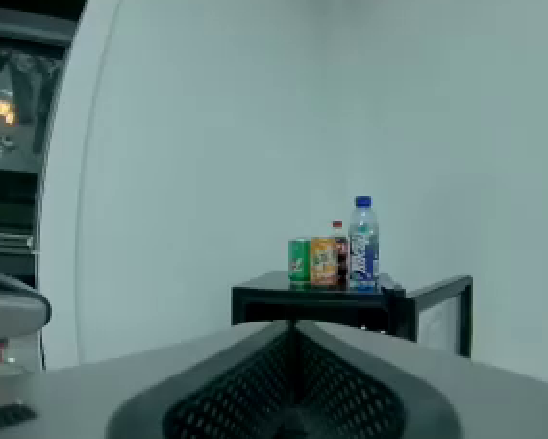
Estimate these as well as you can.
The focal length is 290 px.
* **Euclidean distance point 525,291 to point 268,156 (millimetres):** 949
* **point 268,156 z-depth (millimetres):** 1073
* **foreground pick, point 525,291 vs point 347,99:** point 525,291
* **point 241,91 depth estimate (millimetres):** 1018
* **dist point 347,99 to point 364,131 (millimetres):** 176
